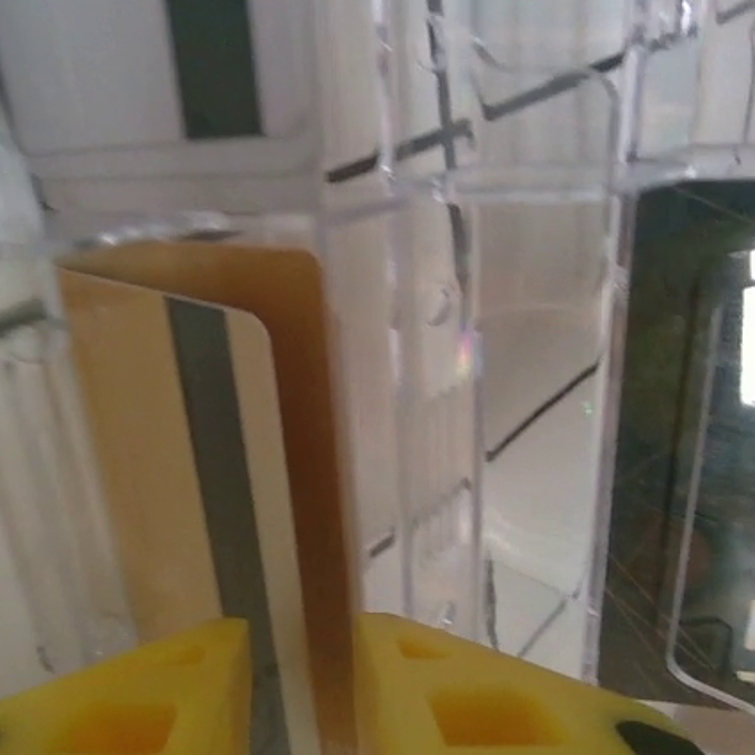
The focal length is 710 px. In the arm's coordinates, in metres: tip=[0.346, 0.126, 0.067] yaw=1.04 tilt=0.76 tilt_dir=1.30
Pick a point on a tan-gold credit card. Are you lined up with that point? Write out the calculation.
Tan-gold credit card: at (200, 474)
Spot straight below the gripper: (251, 619)
Error right in the image ≈ 0.000 m
Error up in the image ≈ 0.021 m
Image right, in the arm's axes = (cos(yaw), sin(yaw)) = (cos(1.04), sin(1.04)) = (0.506, 0.862)
Image up, in the arm's axes = (-sin(yaw), cos(yaw)) = (-0.862, 0.506)
Move = error right × image right + error up × image up = 0.000 × (0.506, 0.862) + 0.021 × (-0.862, 0.506) = (-0.018, 0.011) m
Goal = tip + move = (0.346, 0.126) + (-0.018, 0.011) = (0.328, 0.137) m
Length of the move = √((-0.018)² + 0.011²) = 0.021 m
Lined up (within 0.02 m)? 0.021 ≥ 0.02, so no
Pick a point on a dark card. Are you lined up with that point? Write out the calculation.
Dark card: at (723, 440)
Spot straight below the gripper: (251, 619)
Error right in the image ≈ 0.057 m
Error up in the image ≈ 0.023 m
Image right, in the arm's axes = (cos(yaw), sin(yaw)) = (cos(1.04), sin(1.04)) = (0.506, 0.862)
Image up, in the arm's axes = (-sin(yaw), cos(yaw)) = (-0.862, 0.506)
Move = error right × image right + error up × image up = 0.057 × (0.506, 0.862) + 0.023 × (-0.862, 0.506) = (0.009, 0.061) m
Goal = tip + move = (0.346, 0.126) + (0.009, 0.061) = (0.355, 0.187) m
Length of the move = √(0.009² + 0.061²) = 0.062 m
Lined up (within 0.02 m)? 0.062 ≥ 0.02, so no
